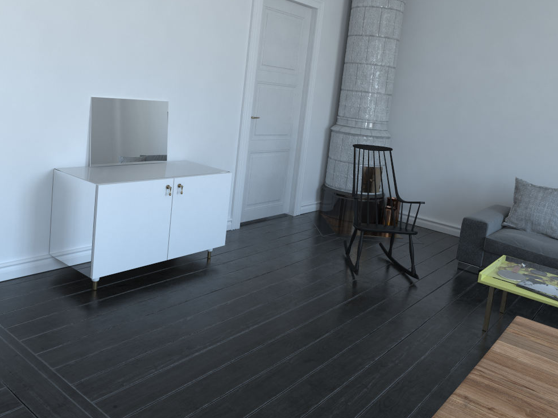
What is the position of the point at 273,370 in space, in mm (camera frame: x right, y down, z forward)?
(-27, 832, 2713)

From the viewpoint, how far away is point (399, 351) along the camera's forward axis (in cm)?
306

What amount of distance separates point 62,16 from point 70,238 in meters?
1.48

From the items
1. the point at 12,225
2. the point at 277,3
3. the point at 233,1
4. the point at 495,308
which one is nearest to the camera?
the point at 12,225

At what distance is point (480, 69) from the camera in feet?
17.6

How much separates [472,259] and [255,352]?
2.53 metres

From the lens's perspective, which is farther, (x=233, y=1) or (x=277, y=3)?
(x=277, y=3)

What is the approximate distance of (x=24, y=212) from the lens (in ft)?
11.0

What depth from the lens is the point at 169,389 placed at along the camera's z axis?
8.06 ft

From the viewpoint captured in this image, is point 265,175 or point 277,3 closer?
point 277,3

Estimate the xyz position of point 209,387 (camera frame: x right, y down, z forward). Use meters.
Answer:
(-0.33, 0.85, 2.51)

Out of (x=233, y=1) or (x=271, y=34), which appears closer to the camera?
(x=233, y=1)

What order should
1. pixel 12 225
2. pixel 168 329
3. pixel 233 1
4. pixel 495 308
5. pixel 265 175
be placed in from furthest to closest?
pixel 265 175 > pixel 233 1 > pixel 495 308 > pixel 12 225 > pixel 168 329

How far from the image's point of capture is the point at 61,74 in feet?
10.8

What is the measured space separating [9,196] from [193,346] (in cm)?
158

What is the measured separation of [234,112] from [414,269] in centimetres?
215

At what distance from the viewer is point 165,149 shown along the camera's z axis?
4100mm

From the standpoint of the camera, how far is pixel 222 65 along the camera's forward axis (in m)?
4.42

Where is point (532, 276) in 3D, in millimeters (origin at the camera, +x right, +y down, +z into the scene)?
(5522, 1449, 11182)

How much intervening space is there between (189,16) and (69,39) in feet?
3.56

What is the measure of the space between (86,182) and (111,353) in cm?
110

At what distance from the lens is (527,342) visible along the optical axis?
67.5 inches

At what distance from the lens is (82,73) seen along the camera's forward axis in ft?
11.2
